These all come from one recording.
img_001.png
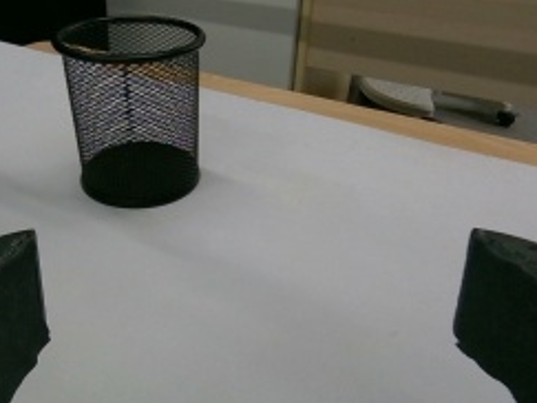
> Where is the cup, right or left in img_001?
left
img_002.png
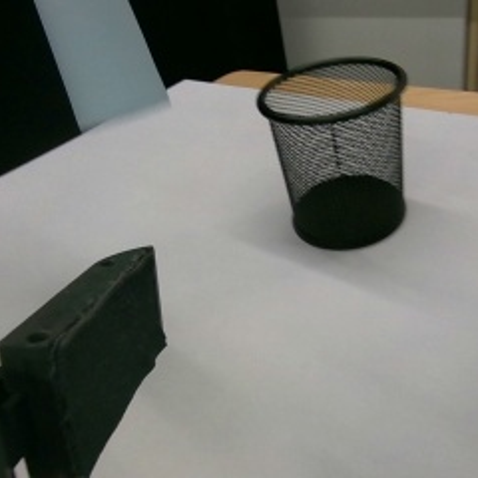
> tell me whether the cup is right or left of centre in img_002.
right
